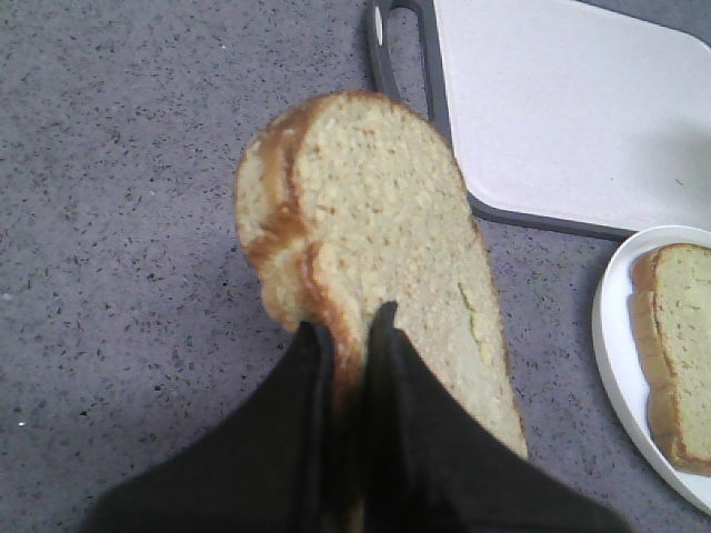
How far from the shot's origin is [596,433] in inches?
11.29

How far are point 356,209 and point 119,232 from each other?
6.60 inches

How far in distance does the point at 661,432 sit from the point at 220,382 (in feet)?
0.74

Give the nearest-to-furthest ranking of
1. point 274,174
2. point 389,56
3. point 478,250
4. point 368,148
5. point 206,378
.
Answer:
point 274,174 < point 368,148 < point 478,250 < point 206,378 < point 389,56

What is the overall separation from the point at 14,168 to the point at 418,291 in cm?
21.7

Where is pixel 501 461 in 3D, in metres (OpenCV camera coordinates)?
(0.019, 0.028, 0.070)

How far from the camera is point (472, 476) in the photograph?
0.07m

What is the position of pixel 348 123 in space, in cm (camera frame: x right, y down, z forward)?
(-0.2, -3.2, 14.7)

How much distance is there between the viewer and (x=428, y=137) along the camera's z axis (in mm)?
173

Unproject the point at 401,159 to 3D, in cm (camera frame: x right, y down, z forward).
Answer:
(1.3, -2.4, 15.8)

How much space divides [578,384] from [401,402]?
246 millimetres

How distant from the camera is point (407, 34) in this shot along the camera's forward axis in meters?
0.40

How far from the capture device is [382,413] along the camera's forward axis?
9.6cm

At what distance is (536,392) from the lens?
11.34 inches

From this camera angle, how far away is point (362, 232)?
13.6 centimetres

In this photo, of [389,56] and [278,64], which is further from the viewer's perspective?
[389,56]

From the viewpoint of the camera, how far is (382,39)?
0.36m

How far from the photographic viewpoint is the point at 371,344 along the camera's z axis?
0.385ft

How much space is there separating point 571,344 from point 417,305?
201mm

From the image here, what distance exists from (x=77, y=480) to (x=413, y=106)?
28.2 centimetres

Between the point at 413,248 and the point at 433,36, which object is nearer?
the point at 413,248

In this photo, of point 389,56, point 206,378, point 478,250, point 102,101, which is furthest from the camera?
point 389,56

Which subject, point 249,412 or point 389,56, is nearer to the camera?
point 249,412
